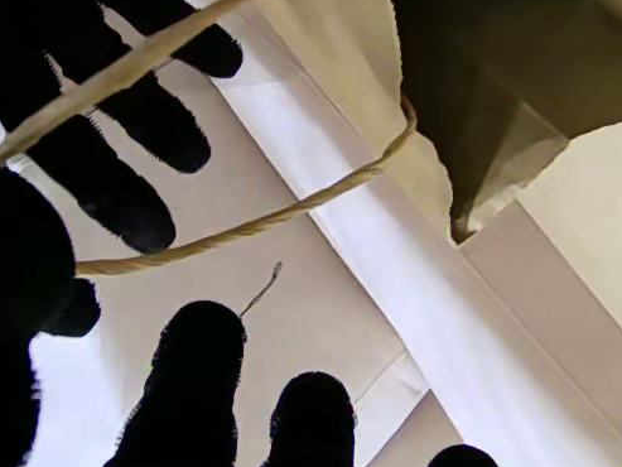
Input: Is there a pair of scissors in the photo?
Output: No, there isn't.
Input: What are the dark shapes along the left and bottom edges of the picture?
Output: Black gripper fingers
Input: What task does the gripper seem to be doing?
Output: It seems to be handling a paper bag by its twisted cord handle.
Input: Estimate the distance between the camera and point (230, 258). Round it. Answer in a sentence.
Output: Relative to the camera, point (230, 258) sits at a depth of 24 inches.
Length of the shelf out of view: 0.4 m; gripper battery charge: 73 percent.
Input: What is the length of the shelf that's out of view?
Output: The shelf is 0.4 m long.
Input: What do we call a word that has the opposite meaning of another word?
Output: A word with the opposite meaning is called an antonym.
